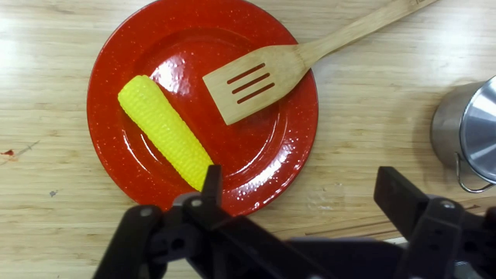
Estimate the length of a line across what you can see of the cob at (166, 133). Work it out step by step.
Actual span ~ 4.0 cm
Edge pixels: (154, 145), (182, 120)
Span in the image = sqrt((182 - 154)**2 + (145 - 120)**2) = 38 px
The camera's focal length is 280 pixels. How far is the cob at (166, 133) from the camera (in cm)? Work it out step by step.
Depth = focal length * actual span / span in the image = 280 * 4.0 / 38 = 29.5 cm
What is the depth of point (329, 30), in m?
0.332
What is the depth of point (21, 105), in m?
0.323
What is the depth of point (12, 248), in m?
0.340
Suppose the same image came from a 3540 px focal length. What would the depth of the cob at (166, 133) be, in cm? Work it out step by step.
Depth = focal length * actual span / span in the image = 3540 * 4.0 / 38 = 372.6 cm
